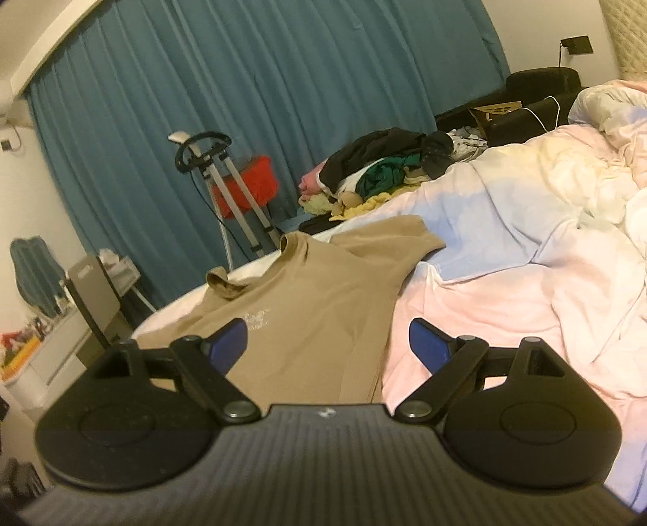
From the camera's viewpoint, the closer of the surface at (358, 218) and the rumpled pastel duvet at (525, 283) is the rumpled pastel duvet at (525, 283).
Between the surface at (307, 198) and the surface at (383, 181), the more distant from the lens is the surface at (307, 198).
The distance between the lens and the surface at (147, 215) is 167 centimeters.
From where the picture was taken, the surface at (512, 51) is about 128 centimeters away.
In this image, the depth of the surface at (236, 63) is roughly 137 centimeters.
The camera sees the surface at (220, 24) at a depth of 125 centimeters.
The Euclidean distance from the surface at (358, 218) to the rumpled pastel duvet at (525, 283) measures 40 centimeters.
